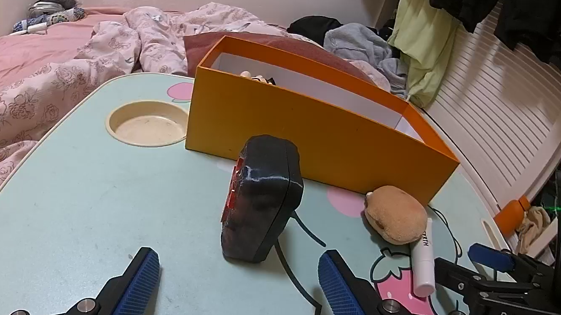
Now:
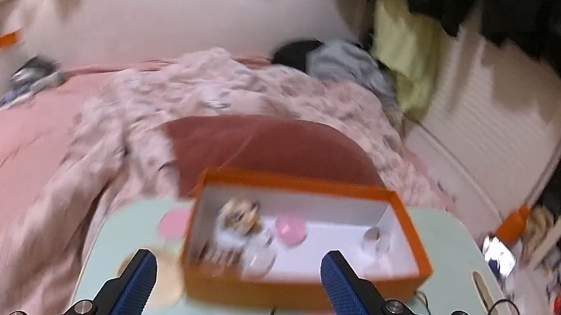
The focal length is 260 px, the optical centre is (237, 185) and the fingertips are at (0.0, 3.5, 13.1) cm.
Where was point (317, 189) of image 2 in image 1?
[335, 78]
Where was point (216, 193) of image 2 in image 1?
[233, 64]
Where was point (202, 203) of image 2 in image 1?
[219, 66]
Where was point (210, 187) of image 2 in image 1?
[225, 55]
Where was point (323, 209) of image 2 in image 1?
[338, 103]
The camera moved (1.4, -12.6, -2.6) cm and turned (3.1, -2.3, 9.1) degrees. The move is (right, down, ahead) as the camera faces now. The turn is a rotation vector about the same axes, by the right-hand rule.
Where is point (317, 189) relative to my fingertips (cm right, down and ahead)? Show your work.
Match in image 1: (335, 78)
Lens distortion: too large to triangulate
Depth ≈ 28.9 cm
Right of the camera ≈ 9.2 cm
Down from the camera ≈ 0.4 cm
From the fingertips = (right, down, depth) - fingertips = (9.2, 0.4, 28.9) - (0.0, 3.5, 13.1) = (9.2, -3.1, 15.8) cm
Between the fingers? no
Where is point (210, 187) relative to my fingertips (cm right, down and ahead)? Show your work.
Match in image 1: (225, 55)
Lens distortion: too large to triangulate
Depth ≈ 29.3 cm
Right of the camera = (x - centre x) · depth / focal length = (210 - 237) · 29.3 / 260 = -3.0 cm
Down from the camera = (y - centre y) · depth / focal length = (187 - 185) · 29.3 / 260 = 0.2 cm
From the fingertips = (right, down, depth) - fingertips = (-3.0, 0.2, 29.3) - (0.0, 3.5, 13.1) = (-3.0, -3.3, 16.2) cm
Between the fingers? no
